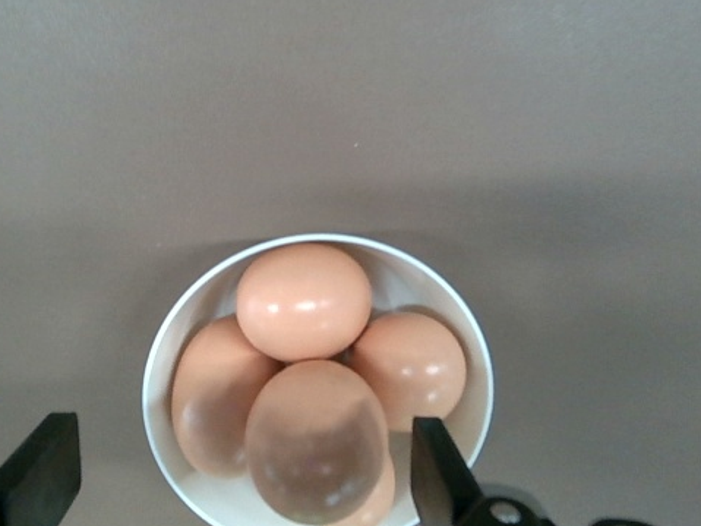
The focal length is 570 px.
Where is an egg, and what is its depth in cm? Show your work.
Location: (318, 431)
Opposite edges: (317, 361), (317, 523)
Span in the image = 523 - 361 = 162 px
True span ≈ 4.5 cm
Depth = focal length * true span / span in the image = 570 * 4.5 / 162 = 15.8 cm
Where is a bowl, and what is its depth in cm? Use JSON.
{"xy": [406, 284], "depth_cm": 19.8}
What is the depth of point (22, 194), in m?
0.218
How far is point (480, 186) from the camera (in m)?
0.223
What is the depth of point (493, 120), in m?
0.218
